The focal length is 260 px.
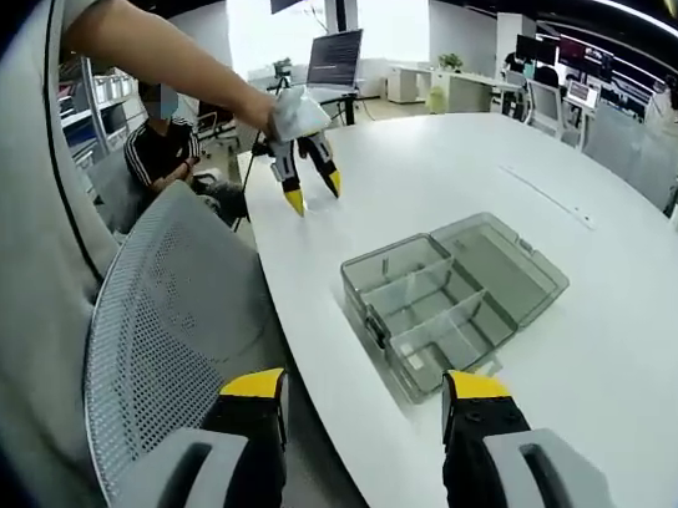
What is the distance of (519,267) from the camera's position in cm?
28.1

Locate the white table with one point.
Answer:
(610, 365)

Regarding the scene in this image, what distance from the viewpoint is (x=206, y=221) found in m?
0.309

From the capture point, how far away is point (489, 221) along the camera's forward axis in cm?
33.1

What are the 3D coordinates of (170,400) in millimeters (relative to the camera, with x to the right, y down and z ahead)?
(-126, 106, 141)

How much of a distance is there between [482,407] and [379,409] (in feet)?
0.564

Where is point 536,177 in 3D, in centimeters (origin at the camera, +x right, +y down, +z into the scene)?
(48.5, -19.4, 49.7)

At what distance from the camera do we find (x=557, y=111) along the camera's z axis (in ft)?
4.285

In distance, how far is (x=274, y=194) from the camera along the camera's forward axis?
512 millimetres

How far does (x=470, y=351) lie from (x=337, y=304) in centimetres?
15.9

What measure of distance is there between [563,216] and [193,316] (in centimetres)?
62.7

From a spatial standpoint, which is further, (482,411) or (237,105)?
(237,105)

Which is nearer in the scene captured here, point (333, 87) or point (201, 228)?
point (201, 228)

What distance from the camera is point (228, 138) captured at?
12.025ft

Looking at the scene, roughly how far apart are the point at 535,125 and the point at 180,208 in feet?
8.750

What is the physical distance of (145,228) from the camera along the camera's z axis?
0.213m

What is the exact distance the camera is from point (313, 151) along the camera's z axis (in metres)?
0.411

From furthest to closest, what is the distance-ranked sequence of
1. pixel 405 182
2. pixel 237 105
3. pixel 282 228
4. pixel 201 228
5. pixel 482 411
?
pixel 405 182 > pixel 282 228 > pixel 237 105 > pixel 201 228 > pixel 482 411
